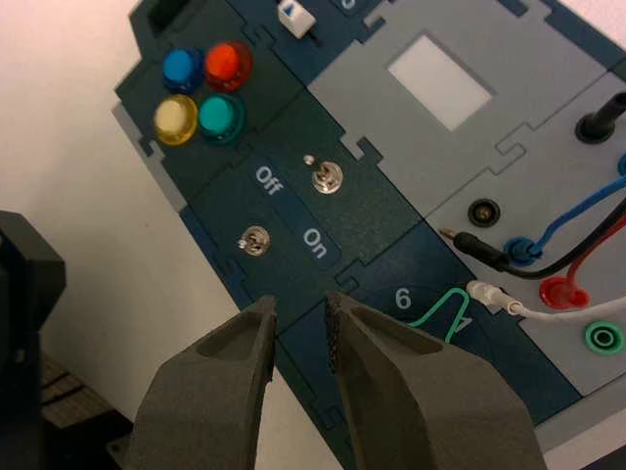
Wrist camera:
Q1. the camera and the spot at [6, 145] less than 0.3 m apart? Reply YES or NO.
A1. NO

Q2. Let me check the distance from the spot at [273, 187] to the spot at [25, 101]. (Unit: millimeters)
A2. 380 mm

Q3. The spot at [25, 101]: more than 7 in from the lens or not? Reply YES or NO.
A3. YES

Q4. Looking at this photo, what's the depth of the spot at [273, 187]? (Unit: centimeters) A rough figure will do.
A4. 23 cm

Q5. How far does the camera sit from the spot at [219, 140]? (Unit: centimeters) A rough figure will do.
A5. 25 cm

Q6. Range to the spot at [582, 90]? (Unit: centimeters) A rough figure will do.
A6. 19 cm

